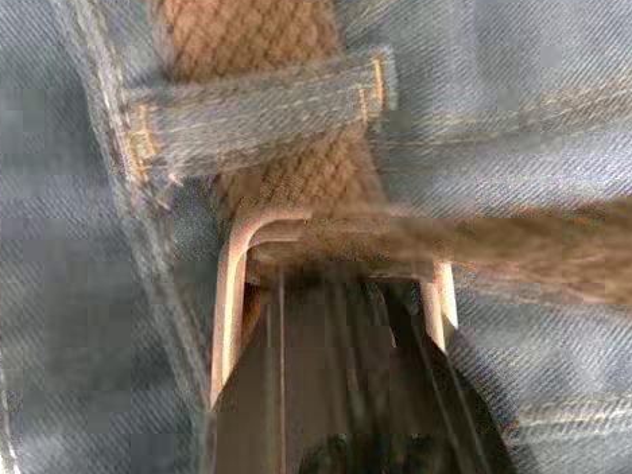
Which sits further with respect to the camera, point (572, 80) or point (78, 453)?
point (572, 80)

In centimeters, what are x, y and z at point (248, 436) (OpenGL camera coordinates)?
(-0.8, -2.3, -6.1)

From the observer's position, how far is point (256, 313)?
3.46 inches

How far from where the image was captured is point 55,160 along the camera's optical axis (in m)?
0.097

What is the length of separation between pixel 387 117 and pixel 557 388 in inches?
2.31

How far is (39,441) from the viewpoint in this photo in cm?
8.6

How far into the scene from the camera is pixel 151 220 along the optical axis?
0.308ft

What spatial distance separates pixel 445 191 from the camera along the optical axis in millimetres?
102

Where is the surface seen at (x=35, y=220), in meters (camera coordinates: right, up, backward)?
(-0.051, 0.003, -0.095)

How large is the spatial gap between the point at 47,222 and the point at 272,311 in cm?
4.8

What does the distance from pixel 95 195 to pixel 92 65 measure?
0.024m

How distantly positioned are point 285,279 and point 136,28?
0.053 m

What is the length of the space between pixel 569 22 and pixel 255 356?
0.093 meters

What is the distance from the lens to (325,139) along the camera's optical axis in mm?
97

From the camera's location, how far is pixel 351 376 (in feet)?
0.218

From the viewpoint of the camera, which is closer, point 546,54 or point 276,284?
point 276,284

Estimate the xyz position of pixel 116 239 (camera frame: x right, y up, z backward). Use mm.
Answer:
(-36, 0, -95)

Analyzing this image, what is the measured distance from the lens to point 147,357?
3.59 inches

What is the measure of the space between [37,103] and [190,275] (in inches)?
1.79

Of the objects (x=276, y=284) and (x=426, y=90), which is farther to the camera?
(x=426, y=90)

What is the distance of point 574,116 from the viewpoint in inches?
4.18
